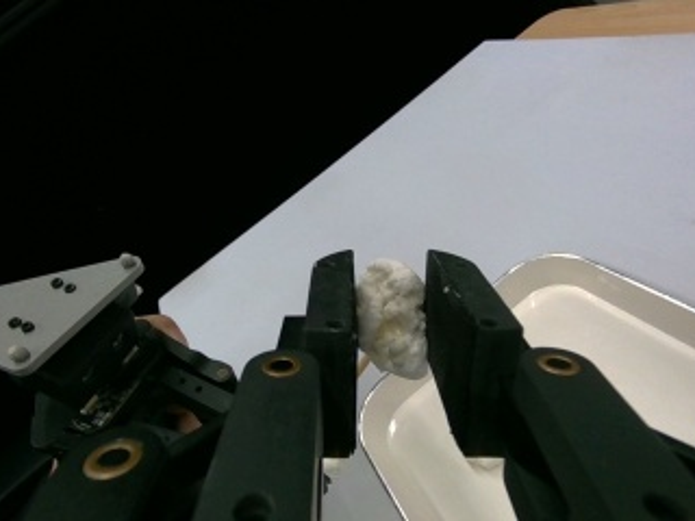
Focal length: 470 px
Along the viewing direction, how far away is the tray located at (x=650, y=326)? Reply in plain English.
Answer:
In camera coordinates, the tray located at (x=650, y=326) has a depth of 8.5 in.
Give me the depth of the point at (x=494, y=122). Reply in plain English.
Answer:
The camera is separated from the point at (x=494, y=122) by 17.0 in.
Please give distance of the tray located at (x=650, y=326) from the white puff located at (x=392, y=315). Reply in plain English.
Answer:
From the tray located at (x=650, y=326) to the white puff located at (x=392, y=315) it is 7.0 in.
